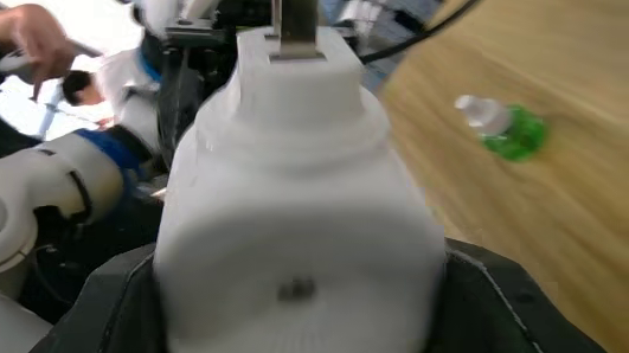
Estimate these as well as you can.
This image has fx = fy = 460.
the bottle at [513, 134] how wide -> About 0.044m.
